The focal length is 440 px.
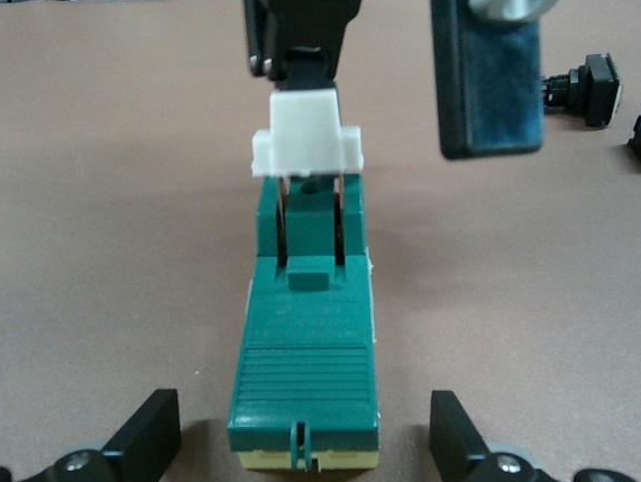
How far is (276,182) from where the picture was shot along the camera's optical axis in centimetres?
17.8

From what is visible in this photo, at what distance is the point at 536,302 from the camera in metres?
0.186

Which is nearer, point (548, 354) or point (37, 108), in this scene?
point (548, 354)

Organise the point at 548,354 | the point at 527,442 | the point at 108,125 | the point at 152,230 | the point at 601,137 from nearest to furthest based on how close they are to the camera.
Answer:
the point at 527,442 → the point at 548,354 → the point at 152,230 → the point at 601,137 → the point at 108,125

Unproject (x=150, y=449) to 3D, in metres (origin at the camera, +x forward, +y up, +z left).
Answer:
(0.127, -0.061, 0.050)

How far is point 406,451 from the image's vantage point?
142mm

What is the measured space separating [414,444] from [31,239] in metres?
0.218

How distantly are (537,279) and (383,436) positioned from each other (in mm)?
106

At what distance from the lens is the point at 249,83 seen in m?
0.380

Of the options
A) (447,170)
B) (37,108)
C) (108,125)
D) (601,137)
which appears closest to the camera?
(447,170)

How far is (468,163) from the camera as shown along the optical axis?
271 millimetres

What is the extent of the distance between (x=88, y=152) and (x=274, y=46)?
19.4 centimetres

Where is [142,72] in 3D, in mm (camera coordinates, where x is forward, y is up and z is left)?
(409, 156, 165)

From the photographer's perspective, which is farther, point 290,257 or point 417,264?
point 417,264

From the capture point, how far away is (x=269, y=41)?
0.170 m

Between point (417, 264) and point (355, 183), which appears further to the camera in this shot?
point (417, 264)

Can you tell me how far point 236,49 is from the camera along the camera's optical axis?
0.445 metres

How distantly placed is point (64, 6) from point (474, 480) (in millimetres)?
724

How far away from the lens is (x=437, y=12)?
0.394ft

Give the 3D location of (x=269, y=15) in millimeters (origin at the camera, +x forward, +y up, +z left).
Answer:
(164, 84, 19)

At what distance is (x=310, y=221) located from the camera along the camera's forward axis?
16.4 cm

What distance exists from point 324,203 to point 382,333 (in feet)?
0.191

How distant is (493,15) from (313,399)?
117 mm
